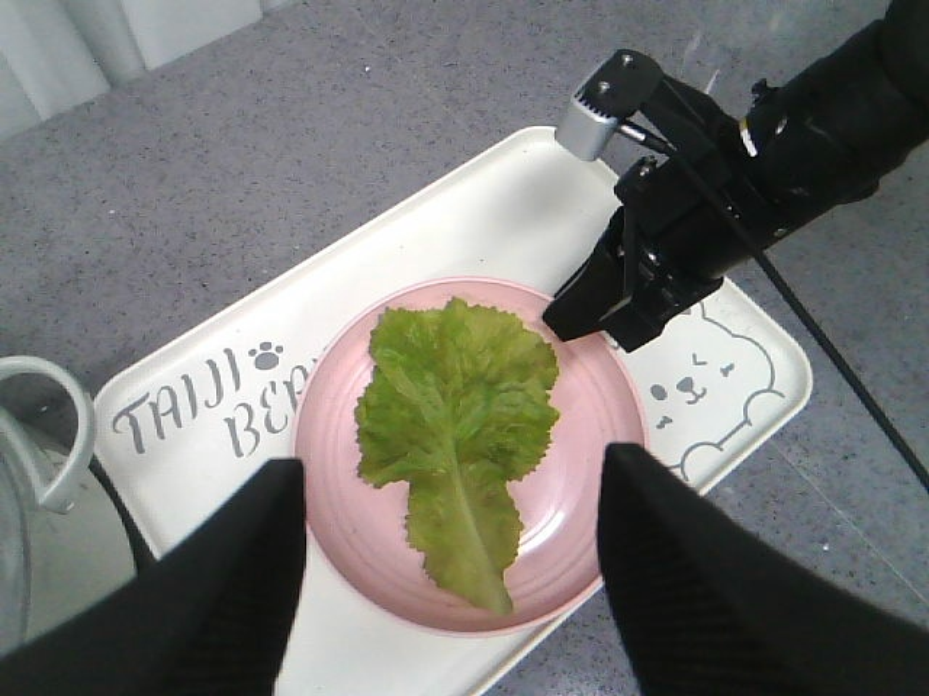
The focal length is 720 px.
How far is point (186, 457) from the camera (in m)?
0.420
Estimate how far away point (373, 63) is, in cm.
57.2
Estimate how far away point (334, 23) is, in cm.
59.0
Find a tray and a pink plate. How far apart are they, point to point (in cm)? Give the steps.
Tray: at (195, 416), depth ≈ 43.1 cm
Pink plate: at (356, 518), depth ≈ 41.1 cm
Offset across the image ≈ 11.3 cm
Depth offset = 43.1 - 41.1 = 2.0 cm
Straight-line distance = sqrt(offset across the image^2 + depth offset^2) = sqrt(11.3^2 + 2.0^2) = 11.5 cm
